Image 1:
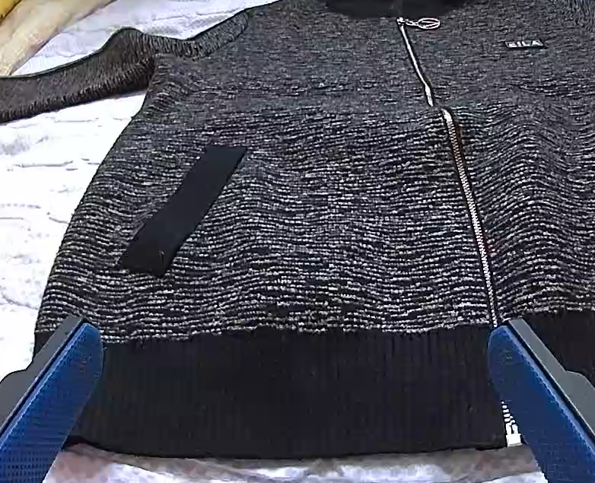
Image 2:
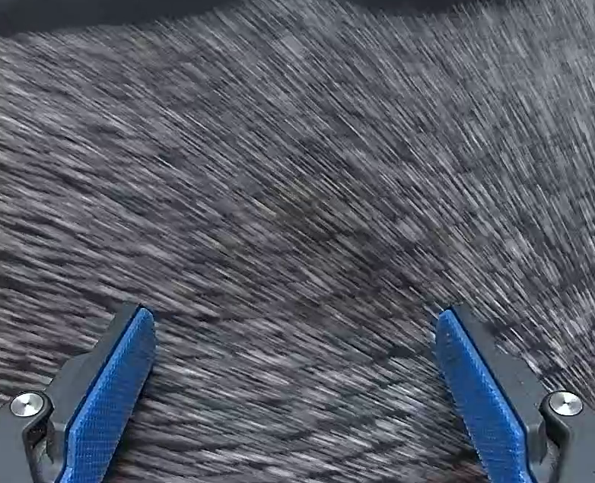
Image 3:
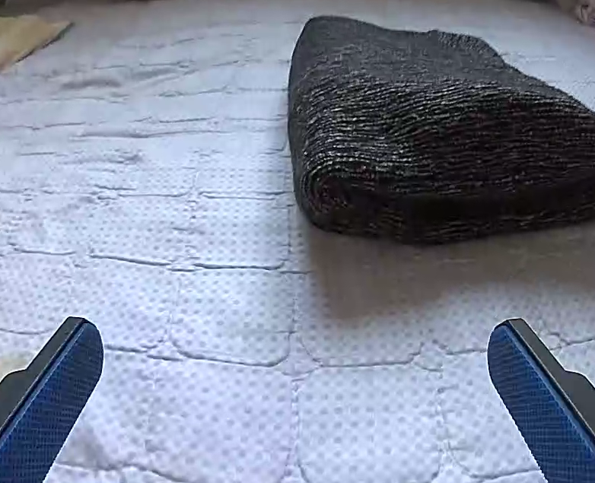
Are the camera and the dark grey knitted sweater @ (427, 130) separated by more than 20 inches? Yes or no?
No
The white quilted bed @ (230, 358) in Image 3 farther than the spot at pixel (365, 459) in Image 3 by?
1.5 inches
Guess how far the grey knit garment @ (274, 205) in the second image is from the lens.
5.7 inches
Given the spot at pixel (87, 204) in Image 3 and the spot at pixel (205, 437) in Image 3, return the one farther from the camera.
The spot at pixel (87, 204) in Image 3
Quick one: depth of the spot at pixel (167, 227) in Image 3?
11.5 inches
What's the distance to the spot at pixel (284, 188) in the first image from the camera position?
12.1 inches
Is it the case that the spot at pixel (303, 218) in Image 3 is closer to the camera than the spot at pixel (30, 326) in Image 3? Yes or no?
No
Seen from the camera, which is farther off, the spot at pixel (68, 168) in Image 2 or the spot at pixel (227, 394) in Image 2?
The spot at pixel (68, 168) in Image 2
